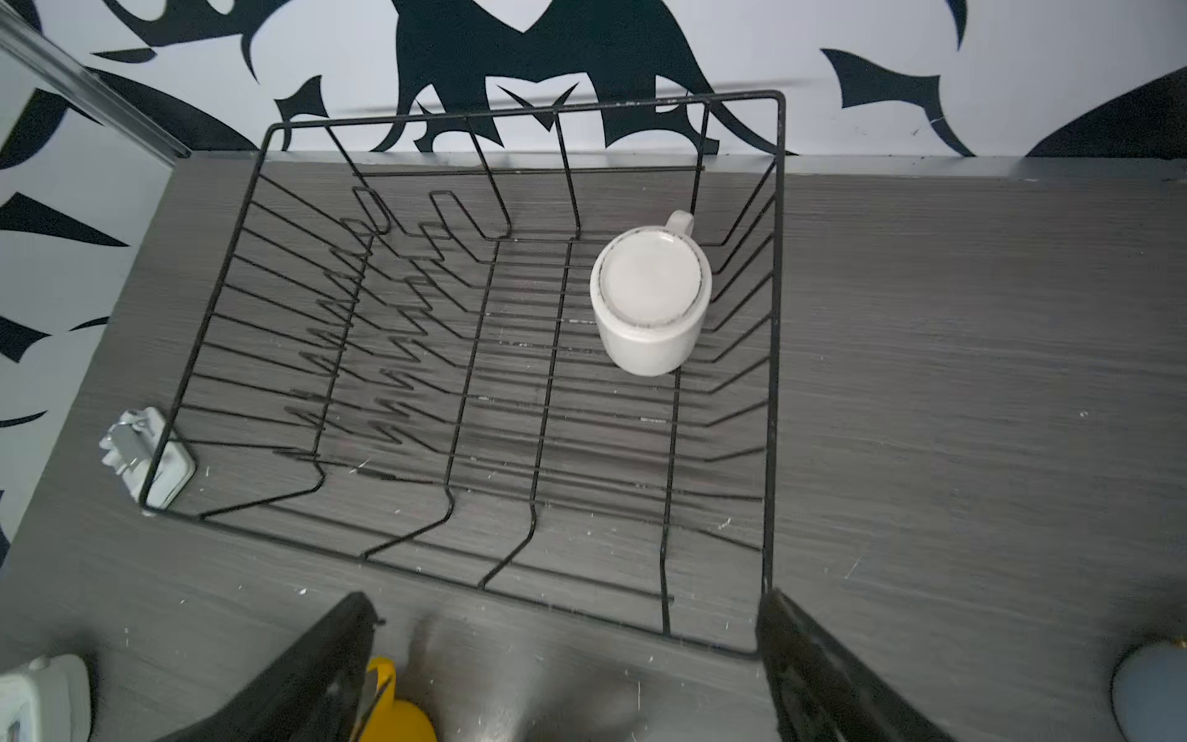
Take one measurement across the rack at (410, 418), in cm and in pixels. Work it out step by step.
Actual size ≈ 46.5 cm
Edges: (464, 587), (478, 113)
Apparent size = √((478 - 464)² + (587 - 113)²) = 474 px
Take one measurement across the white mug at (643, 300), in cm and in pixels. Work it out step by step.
Actual size ≈ 8.0 cm
Edges: (595, 317), (711, 278)
Apparent size = √((711 - 595)² + (317 - 278)²) = 122 px
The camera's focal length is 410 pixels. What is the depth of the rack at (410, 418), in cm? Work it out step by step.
Distance from the camera = focal length · actual size / apparent size = 410 · 46.5 / 474 = 40.2 cm
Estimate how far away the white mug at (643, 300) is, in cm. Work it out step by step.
Distance from the camera = focal length · actual size / apparent size = 410 · 8.0 / 122 = 26.9 cm
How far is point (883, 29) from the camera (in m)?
0.313
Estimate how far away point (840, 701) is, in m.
0.070
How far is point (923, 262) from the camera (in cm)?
35.3
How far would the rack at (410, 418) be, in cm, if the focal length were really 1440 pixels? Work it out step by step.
Distance from the camera = focal length · actual size / apparent size = 1440 · 46.5 / 474 = 141.3 cm
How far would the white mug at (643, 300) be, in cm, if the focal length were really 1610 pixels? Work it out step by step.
Distance from the camera = focal length · actual size / apparent size = 1610 · 8.0 / 122 = 105.6 cm
